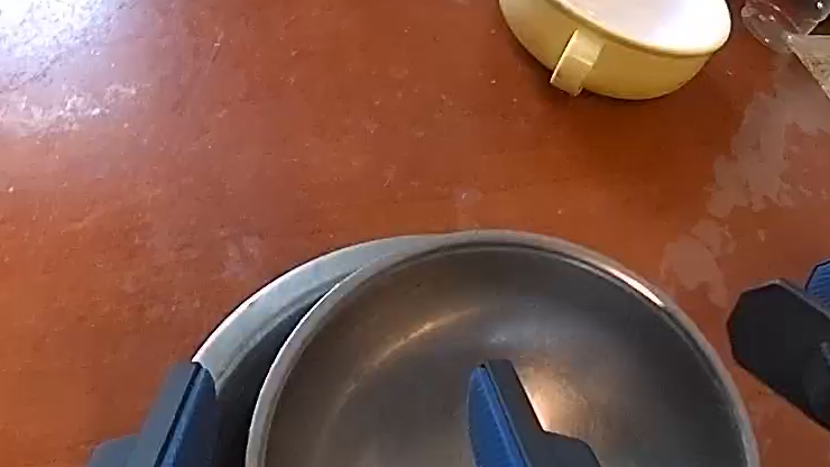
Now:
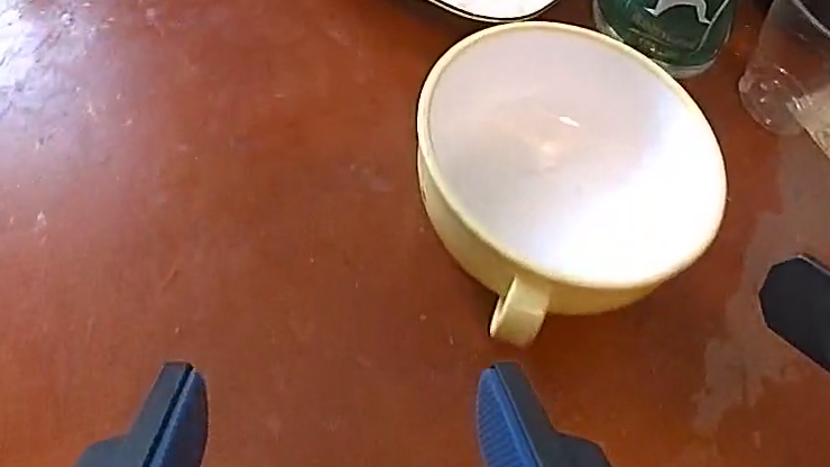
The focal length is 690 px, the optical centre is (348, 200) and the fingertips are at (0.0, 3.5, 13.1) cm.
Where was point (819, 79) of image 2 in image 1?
[807, 17]
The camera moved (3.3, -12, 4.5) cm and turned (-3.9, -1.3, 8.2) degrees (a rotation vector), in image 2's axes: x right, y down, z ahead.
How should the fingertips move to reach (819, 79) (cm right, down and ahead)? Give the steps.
Match in image 1: (807, 17)
Lens distortion: too large to triangulate
Depth by eye ≈ 26.0 cm
Right of the camera ≈ 21.7 cm
Down from the camera ≈ -5.6 cm
From the fingertips = (right, down, depth) − fingertips = (21.7, -5.6, 26.0) − (0.0, 3.5, 13.1) = (21.7, -9.1, 12.9) cm
If I closed now, would that point be between the fingertips? no
